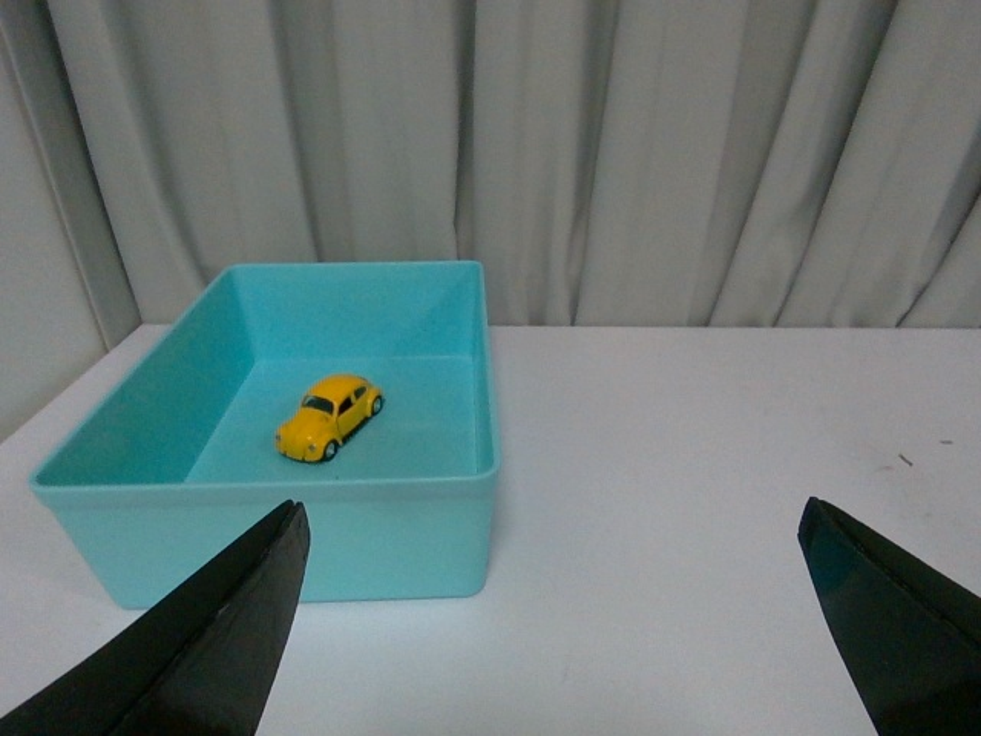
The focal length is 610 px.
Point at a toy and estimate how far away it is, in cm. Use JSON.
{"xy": [331, 416], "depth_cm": 47.5}
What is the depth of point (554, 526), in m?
0.446
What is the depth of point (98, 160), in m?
0.568
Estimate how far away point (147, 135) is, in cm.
55.6
